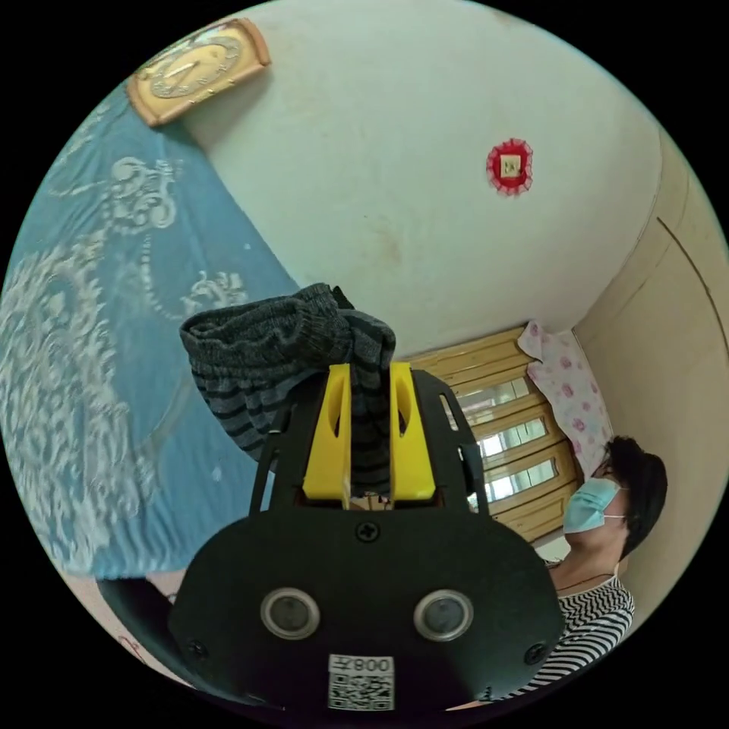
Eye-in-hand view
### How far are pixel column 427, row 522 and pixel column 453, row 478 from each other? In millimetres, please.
Approx. 21 mm.

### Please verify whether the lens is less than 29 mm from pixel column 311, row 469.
Nope.

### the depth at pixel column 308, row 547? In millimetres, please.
Approx. 42 mm.

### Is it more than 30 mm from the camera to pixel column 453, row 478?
Yep.

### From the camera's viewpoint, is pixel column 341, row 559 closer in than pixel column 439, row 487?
Yep.

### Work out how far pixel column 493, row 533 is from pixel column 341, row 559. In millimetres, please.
Approx. 42 mm.

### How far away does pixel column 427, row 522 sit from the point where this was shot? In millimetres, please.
Approx. 48 mm.

